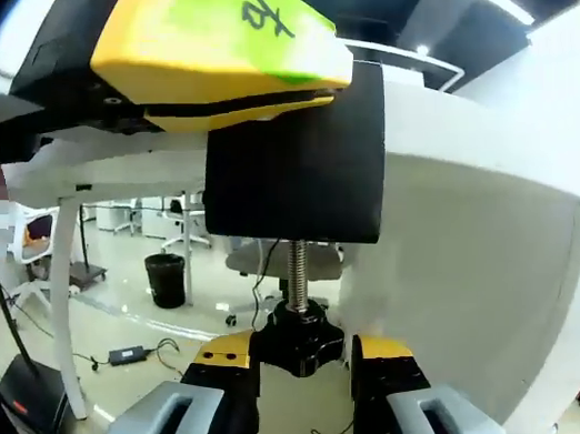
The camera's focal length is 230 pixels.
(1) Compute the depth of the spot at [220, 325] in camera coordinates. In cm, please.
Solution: 112.5 centimetres
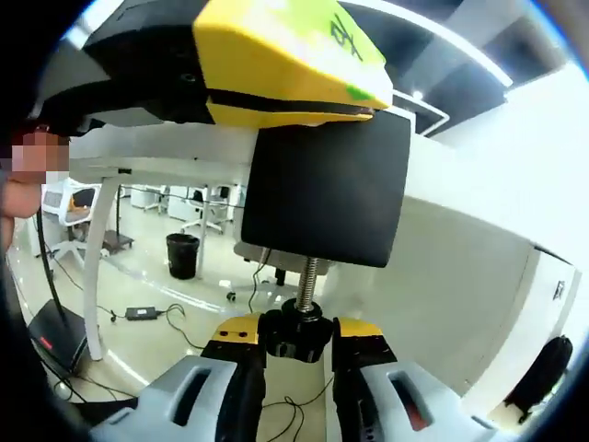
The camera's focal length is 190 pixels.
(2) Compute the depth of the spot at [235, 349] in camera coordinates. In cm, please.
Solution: 6.6 centimetres
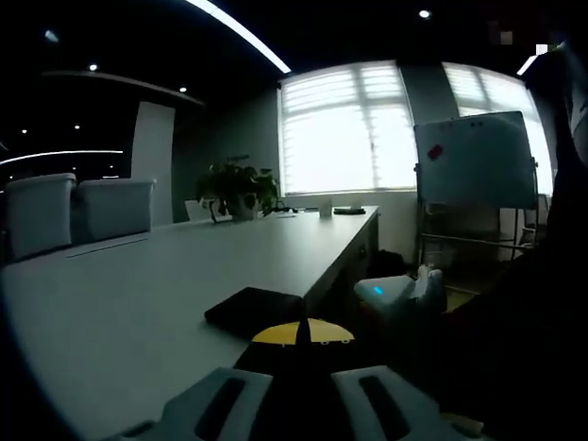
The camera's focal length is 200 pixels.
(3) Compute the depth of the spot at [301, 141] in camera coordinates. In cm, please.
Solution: 246.0 centimetres
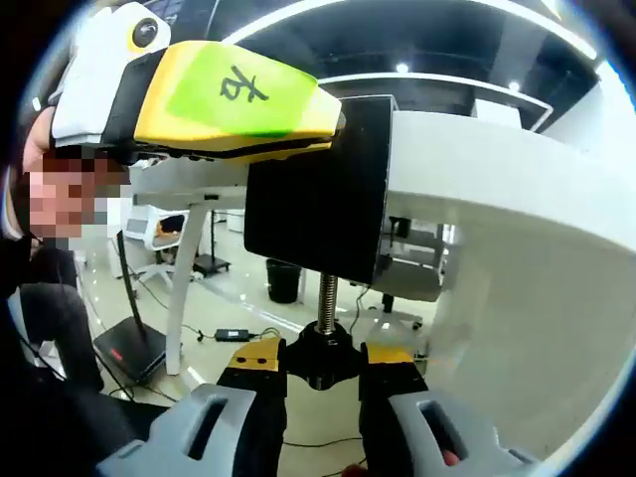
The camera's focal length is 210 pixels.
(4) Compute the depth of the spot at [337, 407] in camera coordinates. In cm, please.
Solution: 60.5 centimetres
